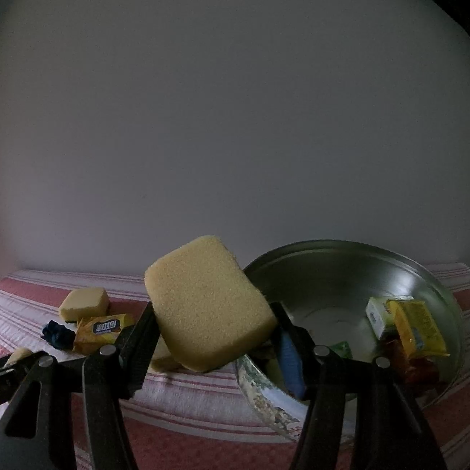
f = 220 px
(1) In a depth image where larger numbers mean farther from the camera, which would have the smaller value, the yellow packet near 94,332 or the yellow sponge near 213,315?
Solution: The yellow sponge.
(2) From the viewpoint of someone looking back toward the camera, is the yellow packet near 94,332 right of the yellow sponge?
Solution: Yes.
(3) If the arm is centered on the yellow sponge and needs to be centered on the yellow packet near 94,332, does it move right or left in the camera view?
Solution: Left.
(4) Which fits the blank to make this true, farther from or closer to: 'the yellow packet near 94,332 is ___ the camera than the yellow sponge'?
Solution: Farther from.
